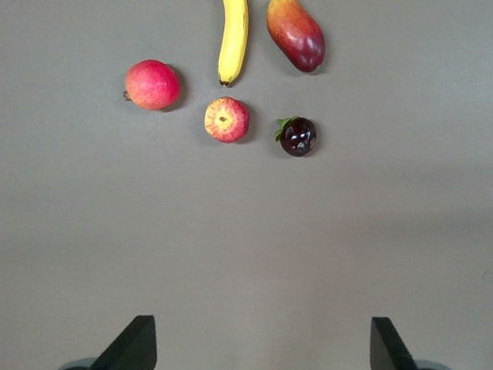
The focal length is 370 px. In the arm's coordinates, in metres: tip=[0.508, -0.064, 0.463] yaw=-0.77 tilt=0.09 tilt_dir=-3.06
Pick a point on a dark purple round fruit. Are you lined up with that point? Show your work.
Dark purple round fruit: pixel (296, 134)
Spot straight below the gripper: (295, 191)
Gap right in the image ≈ 0.004 m
Gap up in the image ≈ 0.096 m
Image right, in the arm's axes = (cos(yaw), sin(yaw)) = (cos(-0.77), sin(-0.77)) = (0.718, -0.696)
Image up, in the arm's axes = (-sin(yaw), cos(yaw)) = (0.696, 0.718)
Move = gap right * image right + gap up * image up = 0.004 * (0.718, -0.696) + 0.096 * (0.696, 0.718) = (0.070, 0.066) m
Goal = tip + move = (0.508, -0.064) + (0.070, 0.066) = (0.578, 0.002) m
Length of the move = sqrt(0.070^2 + 0.066^2) = 0.096 m
Lined up (within 0.02 m)? 0.096 >= 0.02, so no
